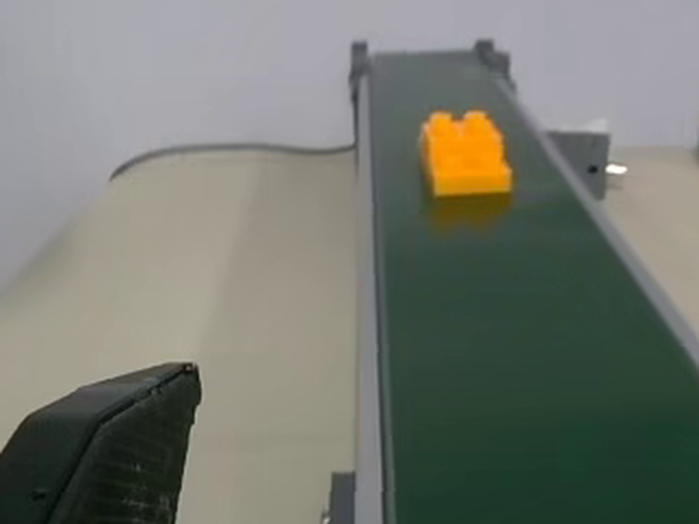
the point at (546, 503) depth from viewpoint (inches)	6.1
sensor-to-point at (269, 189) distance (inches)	22.9
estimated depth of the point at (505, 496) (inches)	6.2
